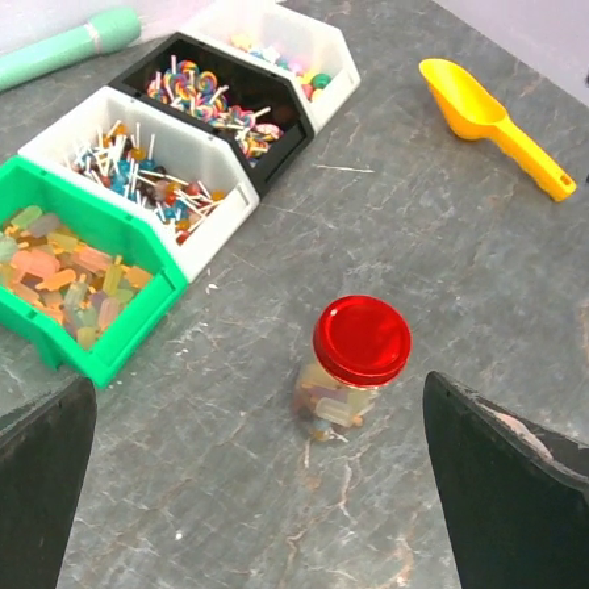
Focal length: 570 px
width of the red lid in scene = 0.061 m.
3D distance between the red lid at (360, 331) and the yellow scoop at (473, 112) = 0.408 m.
